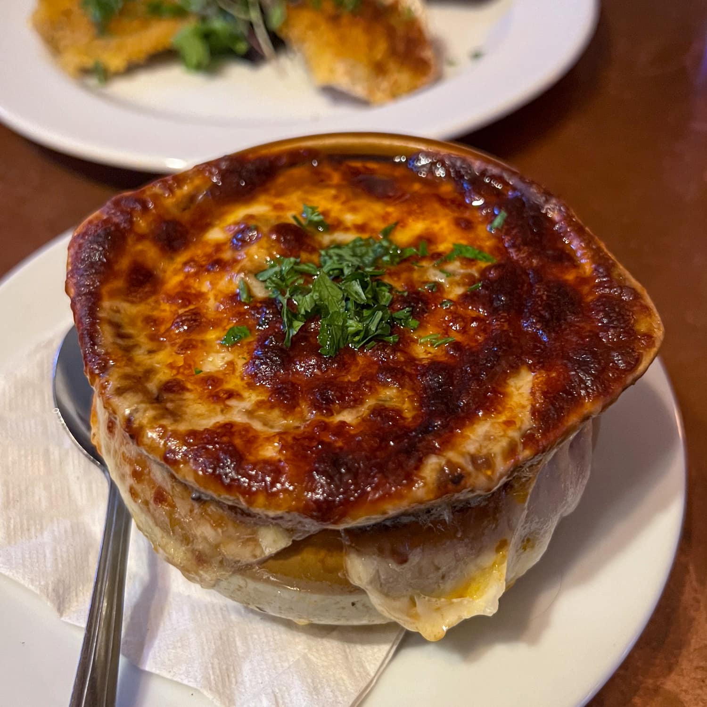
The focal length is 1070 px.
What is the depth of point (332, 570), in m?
0.219
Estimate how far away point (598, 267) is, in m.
0.239
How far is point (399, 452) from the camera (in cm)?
20.8
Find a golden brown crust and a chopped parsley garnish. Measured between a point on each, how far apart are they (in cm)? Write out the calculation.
Golden brown crust: pixel (351, 399), depth ≈ 22.2 cm
Chopped parsley garnish: pixel (341, 293), depth ≈ 23.7 cm
Difference in the image plane ≈ 2.3 cm
Depth difference = 23.7 - 22.2 = 1.5 cm
Straight-line distance = sqrt(difference in the image plane^2 + depth difference^2) = sqrt(2.3^2 + 1.5^2) = 2.7 cm
